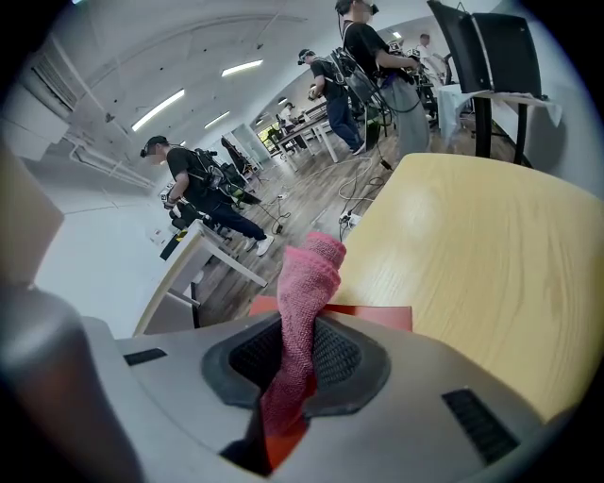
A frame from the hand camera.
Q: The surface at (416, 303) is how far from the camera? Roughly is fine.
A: 11 cm
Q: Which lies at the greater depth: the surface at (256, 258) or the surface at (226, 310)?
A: The surface at (256, 258)
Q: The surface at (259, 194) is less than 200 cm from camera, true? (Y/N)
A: N
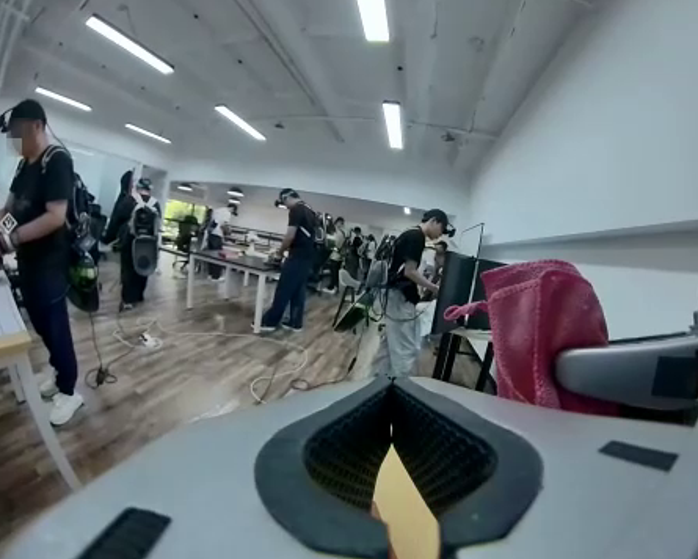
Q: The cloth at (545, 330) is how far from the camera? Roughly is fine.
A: 12 cm
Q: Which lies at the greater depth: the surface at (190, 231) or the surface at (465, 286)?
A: The surface at (190, 231)
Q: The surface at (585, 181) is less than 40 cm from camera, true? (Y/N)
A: N
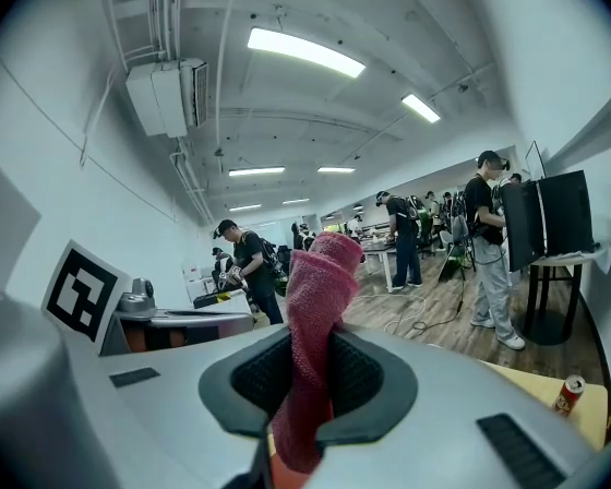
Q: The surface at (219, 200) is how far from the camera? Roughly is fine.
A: 520 cm
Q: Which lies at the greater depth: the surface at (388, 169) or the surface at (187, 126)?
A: The surface at (388, 169)
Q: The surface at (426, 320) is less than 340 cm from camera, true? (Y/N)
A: Y
